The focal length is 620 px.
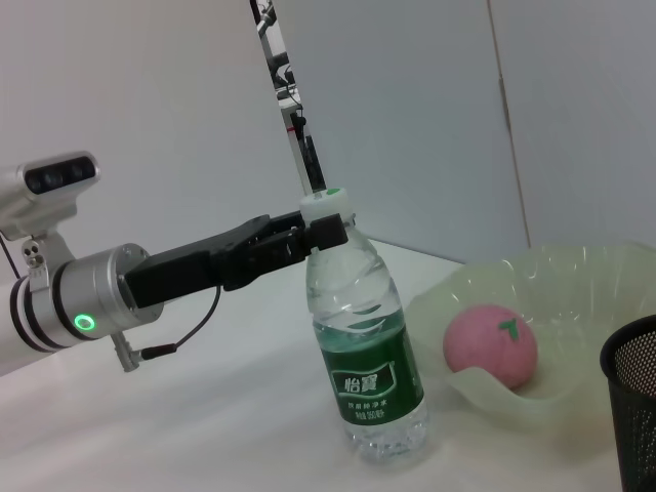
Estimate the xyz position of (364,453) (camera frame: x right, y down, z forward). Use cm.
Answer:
(2.0, 13.9, 42.0)

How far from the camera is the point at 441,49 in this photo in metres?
0.607

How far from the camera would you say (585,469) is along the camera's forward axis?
14.98 inches

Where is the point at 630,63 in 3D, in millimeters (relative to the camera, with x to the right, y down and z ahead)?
(210, -131, 445)

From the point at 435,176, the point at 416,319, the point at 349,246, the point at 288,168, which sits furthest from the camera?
the point at 288,168

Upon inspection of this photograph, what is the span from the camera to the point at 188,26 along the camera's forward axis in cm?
81.9

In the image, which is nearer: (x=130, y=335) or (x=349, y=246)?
(x=349, y=246)

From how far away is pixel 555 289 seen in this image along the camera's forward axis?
1.763 feet

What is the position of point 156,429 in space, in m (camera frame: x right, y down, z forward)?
(-0.158, 0.161, 0.553)

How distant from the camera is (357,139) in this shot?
817 mm

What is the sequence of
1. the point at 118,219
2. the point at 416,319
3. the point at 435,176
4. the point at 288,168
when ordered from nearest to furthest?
the point at 416,319, the point at 435,176, the point at 118,219, the point at 288,168

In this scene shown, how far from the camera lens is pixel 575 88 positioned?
494 millimetres

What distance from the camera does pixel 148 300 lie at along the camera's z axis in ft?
1.328

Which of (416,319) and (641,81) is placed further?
(416,319)

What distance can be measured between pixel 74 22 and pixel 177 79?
0.449ft

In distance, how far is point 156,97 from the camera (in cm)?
81.6

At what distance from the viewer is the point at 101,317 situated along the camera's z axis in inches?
15.96

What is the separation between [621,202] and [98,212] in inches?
24.31

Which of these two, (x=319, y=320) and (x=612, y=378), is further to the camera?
(x=319, y=320)

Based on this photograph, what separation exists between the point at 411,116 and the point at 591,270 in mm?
274

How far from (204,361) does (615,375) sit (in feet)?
1.512

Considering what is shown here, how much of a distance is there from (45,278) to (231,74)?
0.522 metres

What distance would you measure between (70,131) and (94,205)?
0.315ft
